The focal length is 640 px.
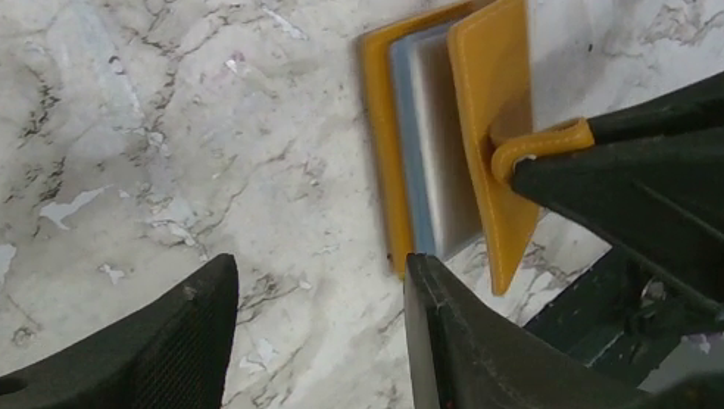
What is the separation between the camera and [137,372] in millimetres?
80

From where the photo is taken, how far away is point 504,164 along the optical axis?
0.703 feet

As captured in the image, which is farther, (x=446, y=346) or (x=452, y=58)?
(x=452, y=58)

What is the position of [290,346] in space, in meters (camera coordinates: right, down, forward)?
(-0.028, 0.055, 0.247)

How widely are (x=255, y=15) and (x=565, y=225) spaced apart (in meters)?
0.212

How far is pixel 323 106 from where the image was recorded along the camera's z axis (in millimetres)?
224

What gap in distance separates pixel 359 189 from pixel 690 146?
0.374 ft

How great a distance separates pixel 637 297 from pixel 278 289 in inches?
10.56

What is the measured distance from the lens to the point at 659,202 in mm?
202

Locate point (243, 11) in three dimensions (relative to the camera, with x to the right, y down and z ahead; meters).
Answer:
(-0.037, -0.060, 0.196)

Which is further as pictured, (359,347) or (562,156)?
(359,347)

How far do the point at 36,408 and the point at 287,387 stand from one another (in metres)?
0.200

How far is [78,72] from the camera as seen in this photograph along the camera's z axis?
172 millimetres

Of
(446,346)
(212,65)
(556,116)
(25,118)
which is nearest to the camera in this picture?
(446,346)

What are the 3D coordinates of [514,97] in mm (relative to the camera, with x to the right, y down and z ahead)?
(57, -40, 241)

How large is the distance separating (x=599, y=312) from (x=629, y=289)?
0.028 metres

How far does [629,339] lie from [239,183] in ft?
1.012

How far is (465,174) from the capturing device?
0.247 meters

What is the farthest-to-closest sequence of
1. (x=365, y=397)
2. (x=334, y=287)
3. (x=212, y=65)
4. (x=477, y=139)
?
1. (x=365, y=397)
2. (x=334, y=287)
3. (x=477, y=139)
4. (x=212, y=65)

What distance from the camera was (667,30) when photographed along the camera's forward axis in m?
0.347

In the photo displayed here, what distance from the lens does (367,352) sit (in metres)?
0.274

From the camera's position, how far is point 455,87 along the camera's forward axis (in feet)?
0.751

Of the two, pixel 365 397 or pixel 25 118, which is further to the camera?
pixel 365 397
